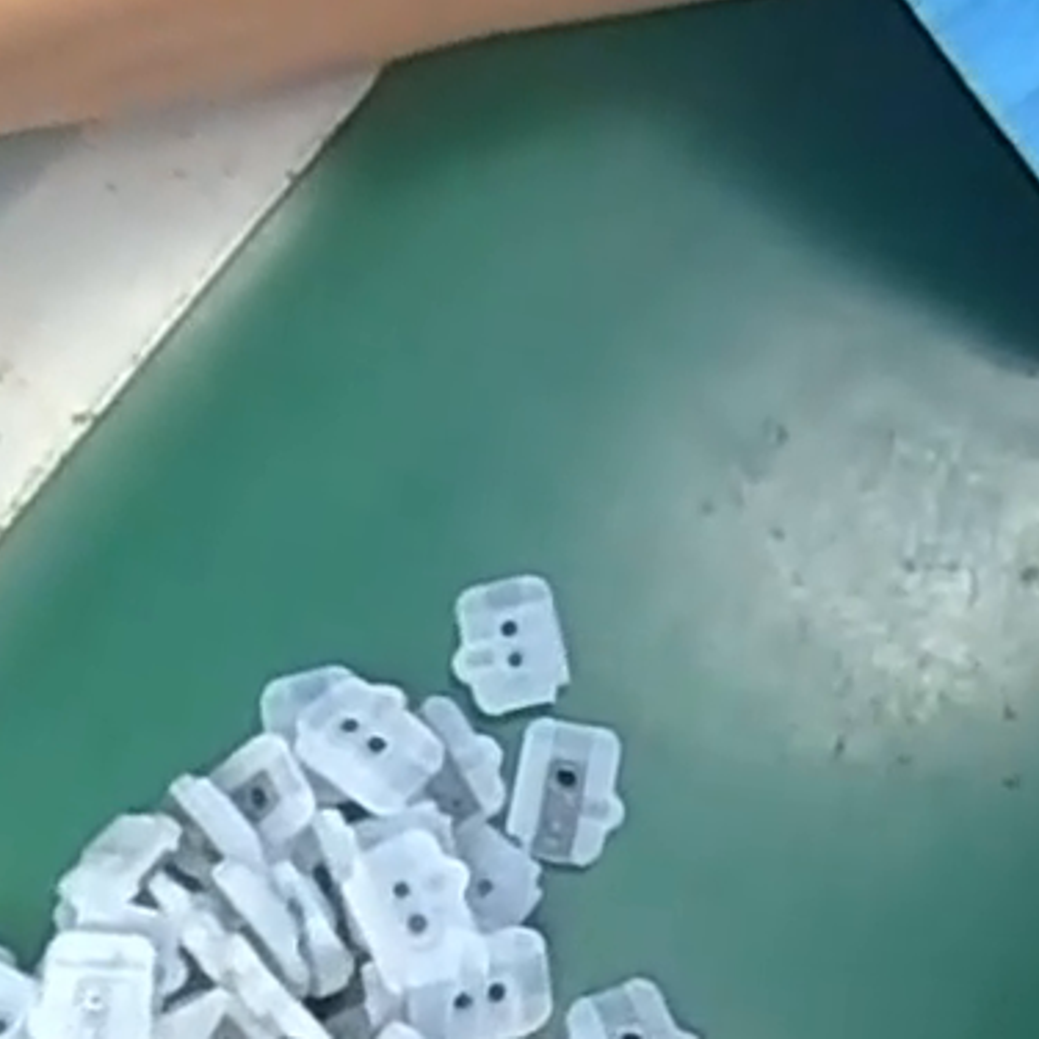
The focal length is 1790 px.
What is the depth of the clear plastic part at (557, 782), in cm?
27.8
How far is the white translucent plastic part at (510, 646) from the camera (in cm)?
28.5
